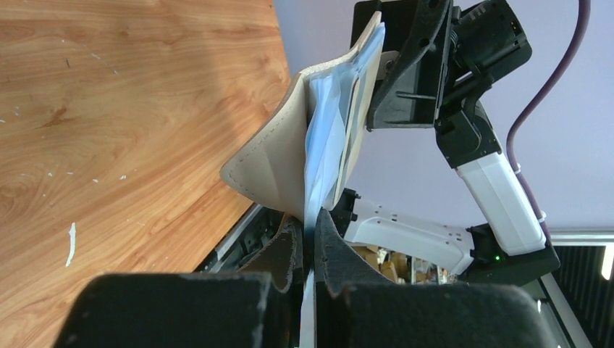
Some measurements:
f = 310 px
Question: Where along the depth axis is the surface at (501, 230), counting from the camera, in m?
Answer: Approximately 0.421 meters.

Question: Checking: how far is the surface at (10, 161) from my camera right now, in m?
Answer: That's 0.212 meters.

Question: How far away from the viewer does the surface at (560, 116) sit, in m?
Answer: I'd estimate 0.622 meters.

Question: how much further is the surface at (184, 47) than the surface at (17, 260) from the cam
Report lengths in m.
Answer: About 0.171 meters.

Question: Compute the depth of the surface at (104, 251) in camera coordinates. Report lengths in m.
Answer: The depth is 0.269 meters.

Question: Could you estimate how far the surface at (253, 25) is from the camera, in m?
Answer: Looks like 0.548 meters.

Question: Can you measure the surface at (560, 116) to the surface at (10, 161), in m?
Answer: Best guess: 0.822 meters.

